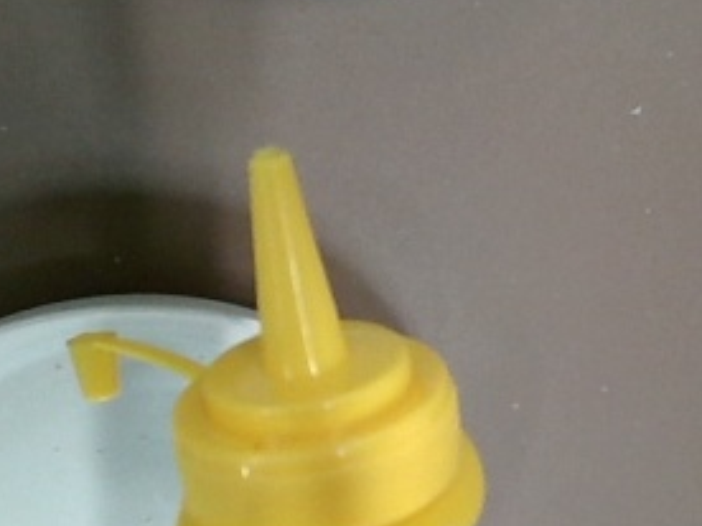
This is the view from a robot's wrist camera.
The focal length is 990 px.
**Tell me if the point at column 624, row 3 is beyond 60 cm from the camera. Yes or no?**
no

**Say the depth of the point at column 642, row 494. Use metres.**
0.379 m.

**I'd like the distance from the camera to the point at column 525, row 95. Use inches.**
I'd say 11.1 in.

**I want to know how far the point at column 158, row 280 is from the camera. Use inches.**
Approximately 11.8 in.

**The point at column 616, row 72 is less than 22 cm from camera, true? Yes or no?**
no

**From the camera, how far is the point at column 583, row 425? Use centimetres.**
About 35.5 cm.

